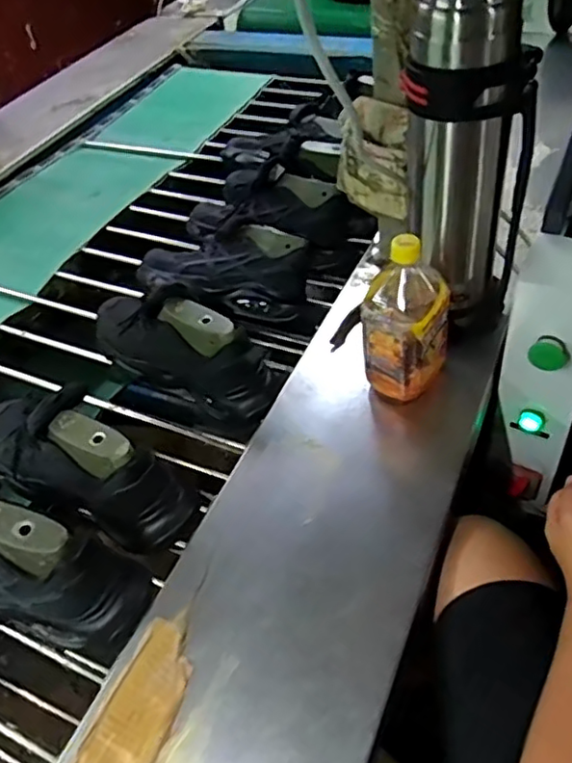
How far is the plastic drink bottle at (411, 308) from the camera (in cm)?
68.8
